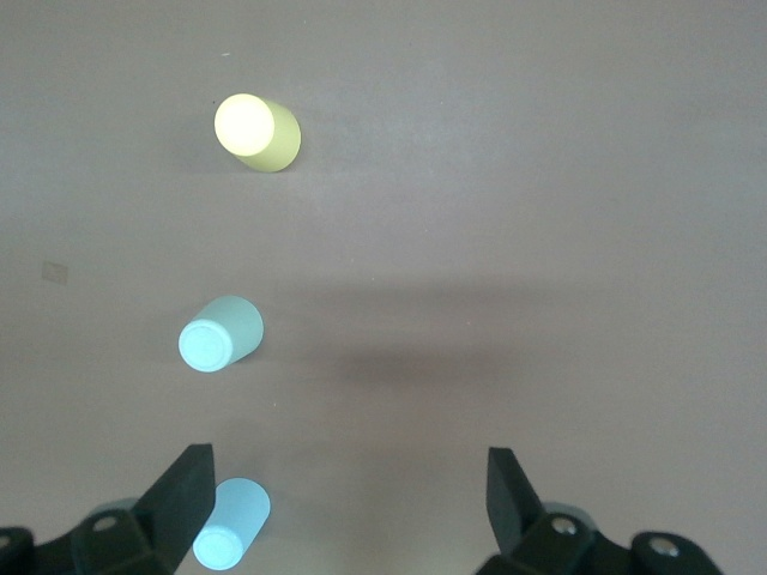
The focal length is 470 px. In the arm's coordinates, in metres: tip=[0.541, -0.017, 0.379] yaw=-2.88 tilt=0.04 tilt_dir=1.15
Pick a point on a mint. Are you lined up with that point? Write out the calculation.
Mint: pixel (219, 333)
Where the gripper would land: (382, 291)
Gap right in the image ≈ -0.163 m
Gap up in the image ≈ -0.028 m
Image right, in the arm's axes = (cos(yaw), sin(yaw)) = (cos(-2.88), sin(-2.88)) = (-0.966, -0.259)
Image up, in the arm's axes = (-sin(yaw), cos(yaw)) = (0.259, -0.966)
Move = gap right * image right + gap up * image up = -0.163 * (-0.966, -0.259) + (-0.028) * (0.259, -0.966) = (0.150, 0.069) m
Target = tip + move = (0.541, -0.017) + (0.150, 0.069) = (0.691, 0.052) m
Length of the move = sqrt(0.150^2 + 0.069^2) = 0.165 m
Lined up (within 0.02 m)? 0.165 >= 0.02, so no
